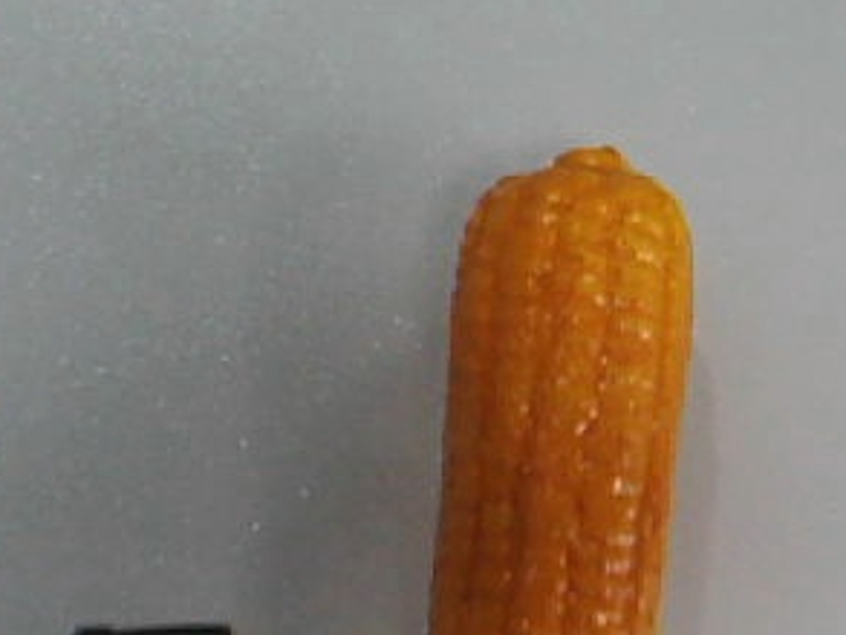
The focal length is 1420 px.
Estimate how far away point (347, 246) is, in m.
0.289
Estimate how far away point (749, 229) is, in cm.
29.8
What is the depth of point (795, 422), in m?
0.289
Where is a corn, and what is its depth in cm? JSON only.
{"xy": [570, 304], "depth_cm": 24.3}
